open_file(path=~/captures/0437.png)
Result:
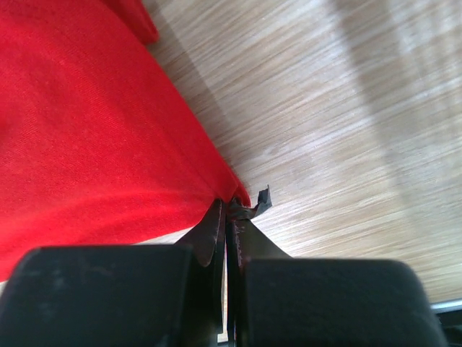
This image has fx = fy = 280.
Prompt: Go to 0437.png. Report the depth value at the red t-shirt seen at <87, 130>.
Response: 11.9 cm

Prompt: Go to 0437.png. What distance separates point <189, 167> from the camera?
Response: 13.0 cm

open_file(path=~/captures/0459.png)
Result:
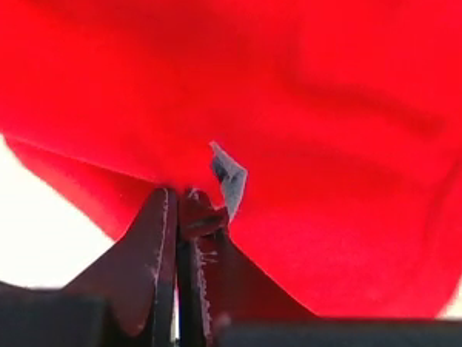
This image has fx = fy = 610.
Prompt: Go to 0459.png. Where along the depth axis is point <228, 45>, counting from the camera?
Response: 20.5 cm

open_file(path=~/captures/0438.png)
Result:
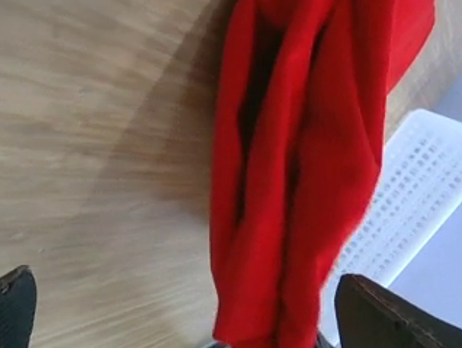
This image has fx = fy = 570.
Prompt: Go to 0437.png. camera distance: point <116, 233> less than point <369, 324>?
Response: Nope

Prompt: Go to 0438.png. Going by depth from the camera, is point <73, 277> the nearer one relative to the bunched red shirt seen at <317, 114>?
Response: Nope

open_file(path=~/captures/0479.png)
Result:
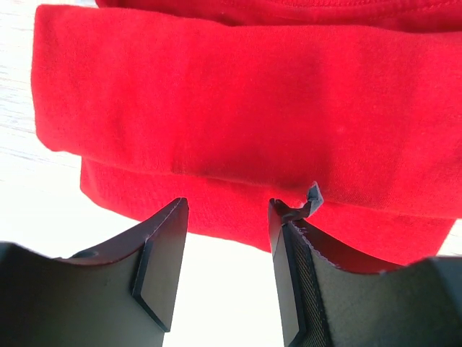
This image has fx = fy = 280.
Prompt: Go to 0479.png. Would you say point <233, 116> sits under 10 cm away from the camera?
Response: Nope

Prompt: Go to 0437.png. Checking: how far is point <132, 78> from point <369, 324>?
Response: 10.6 cm

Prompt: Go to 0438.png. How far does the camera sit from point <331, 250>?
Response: 20.6 cm

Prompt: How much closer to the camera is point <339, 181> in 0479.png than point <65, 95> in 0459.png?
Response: 7.3 cm

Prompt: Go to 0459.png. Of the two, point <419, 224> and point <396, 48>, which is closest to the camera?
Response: Point <396, 48>

